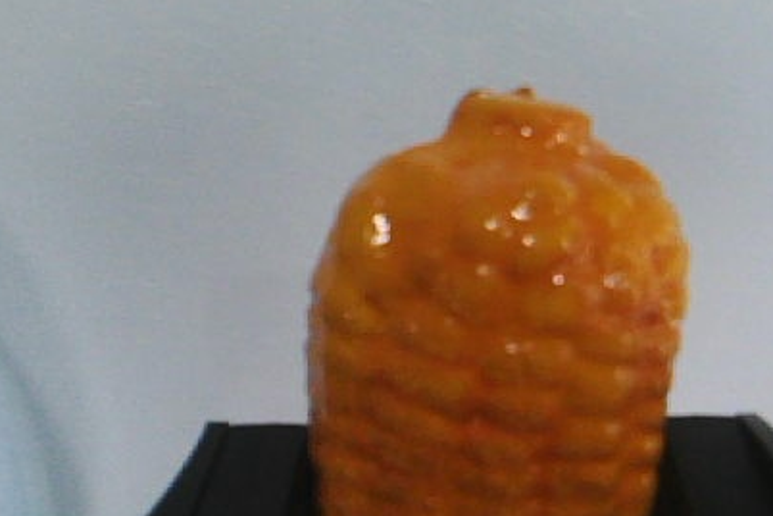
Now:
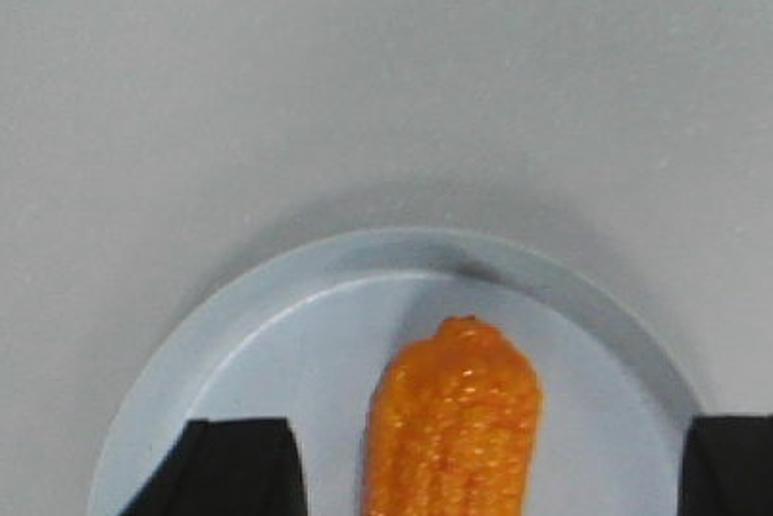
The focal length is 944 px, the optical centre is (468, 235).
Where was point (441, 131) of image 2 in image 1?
out of view
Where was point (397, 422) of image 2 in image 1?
moved
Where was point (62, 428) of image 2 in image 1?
out of view
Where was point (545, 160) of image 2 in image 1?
out of view
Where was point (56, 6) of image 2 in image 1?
out of view
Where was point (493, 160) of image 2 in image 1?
out of view
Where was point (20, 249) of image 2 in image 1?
out of view
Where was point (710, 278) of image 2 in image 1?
out of view
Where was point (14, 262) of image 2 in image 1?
out of view
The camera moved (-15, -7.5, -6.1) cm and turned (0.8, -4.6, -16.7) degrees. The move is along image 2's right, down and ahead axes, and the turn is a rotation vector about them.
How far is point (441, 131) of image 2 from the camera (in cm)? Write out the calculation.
Match in image 1: out of view, so can't triangulate
Depth by eye ≈ 27.8 cm
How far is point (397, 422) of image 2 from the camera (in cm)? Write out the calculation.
Match in image 1: it moved, so can't triangulate
Depth by eye ≈ 23.7 cm
